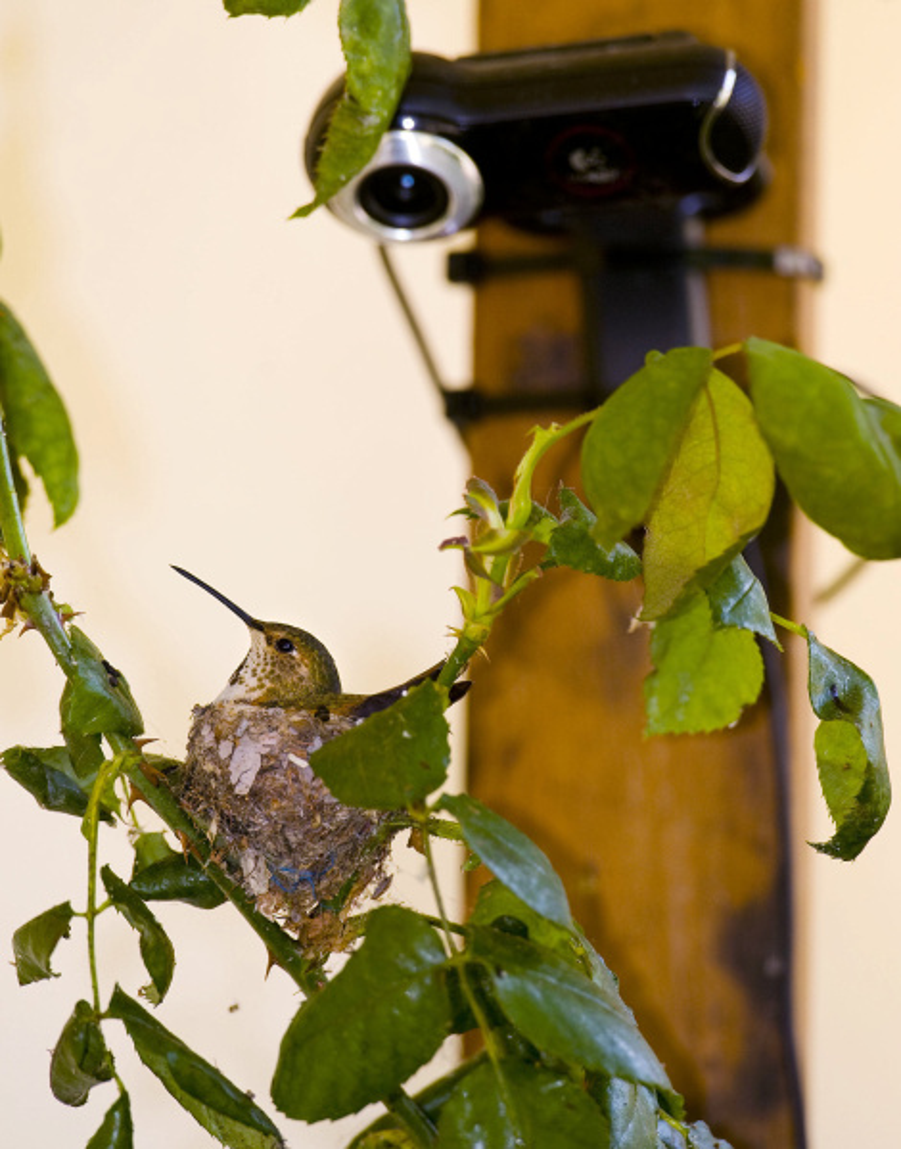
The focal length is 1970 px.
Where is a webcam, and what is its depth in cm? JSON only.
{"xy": [558, 140], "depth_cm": 42.5}
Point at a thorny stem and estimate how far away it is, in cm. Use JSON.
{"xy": [219, 875], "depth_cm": 32.2}
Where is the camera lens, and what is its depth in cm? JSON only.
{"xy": [411, 190], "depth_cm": 43.3}
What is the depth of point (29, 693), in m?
0.543
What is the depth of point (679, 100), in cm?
41.2
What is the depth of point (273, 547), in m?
0.581
